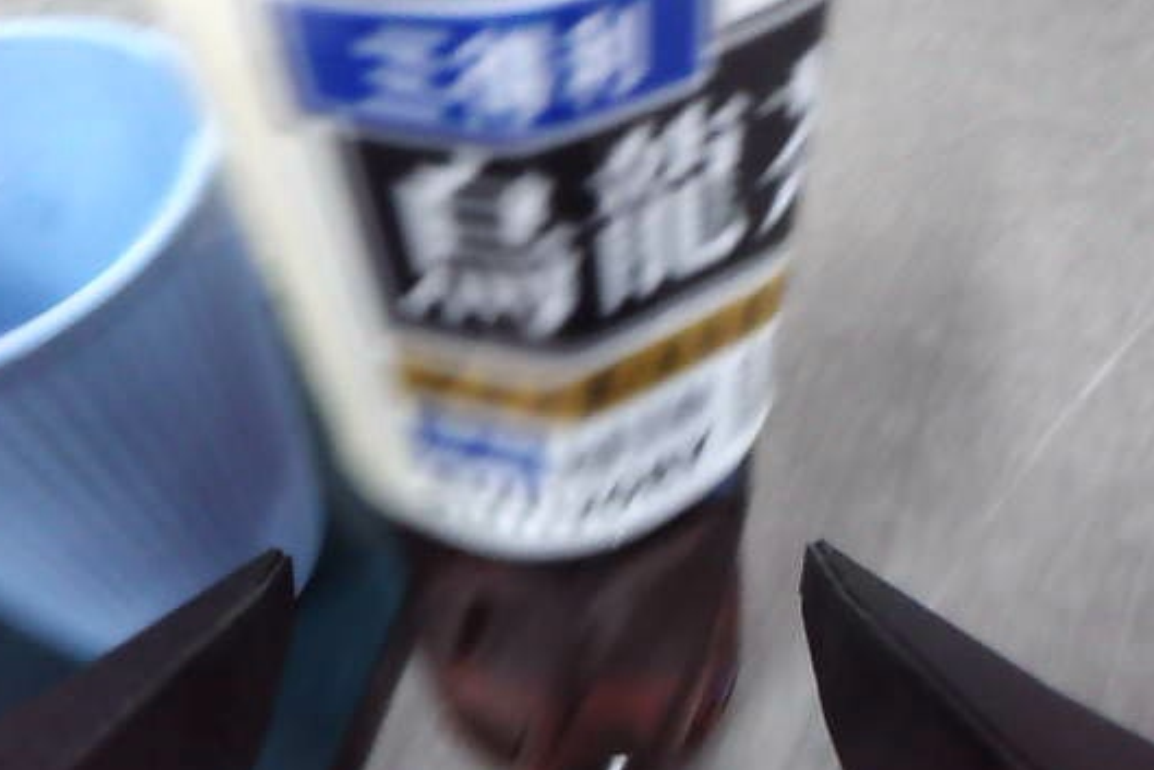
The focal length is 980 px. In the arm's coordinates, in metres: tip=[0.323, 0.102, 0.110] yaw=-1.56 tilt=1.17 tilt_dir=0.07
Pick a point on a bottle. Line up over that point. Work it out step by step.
Bottle: pixel (572, 217)
Spot straight below the gripper: (558, 605)
Offset right in the picture ≈ 0.009 m
Offset up in the picture ≈ -0.008 m, ignoring height (the point only appears above the landing spot because of the viewpoint)
Picture right, in the arm's axes = (cos(yaw), sin(yaw)) = (cos(-1.56), sin(-1.56)) = (0.011, -1.000)
Picture up, in the arm's axes = (-sin(yaw), cos(yaw)) = (1.000, 0.011)
Move = offset right × picture right + offset up × picture up = 0.009 × (0.011, -1.000) + (-0.008) × (1.000, 0.011) = (-0.008, -0.009) m
Target = tip + move = (0.323, 0.102) + (-0.008, -0.009) = (0.315, 0.093) m
Distance to move = √((-0.008)² + (-0.009)²) = 0.012 m
Lined up before the move (within 0.02 m)? 0.012 < 0.02, so yes
